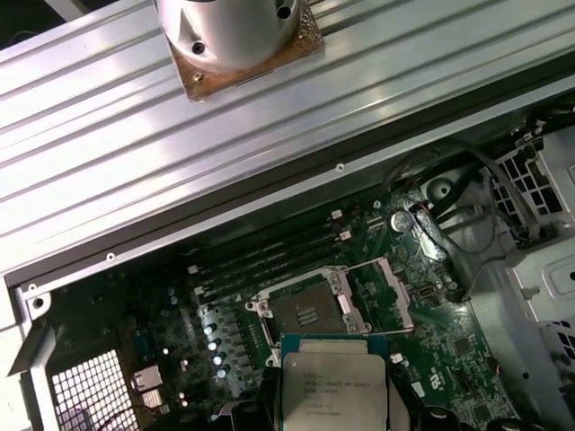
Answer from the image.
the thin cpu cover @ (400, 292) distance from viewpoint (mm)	276
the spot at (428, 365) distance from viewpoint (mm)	318
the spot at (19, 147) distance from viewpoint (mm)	395
